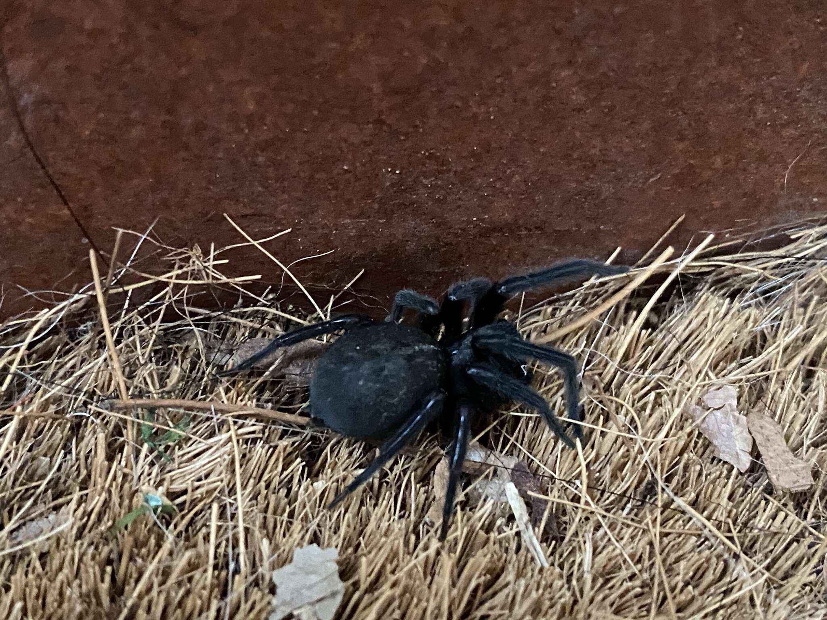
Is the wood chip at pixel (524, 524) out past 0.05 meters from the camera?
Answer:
yep
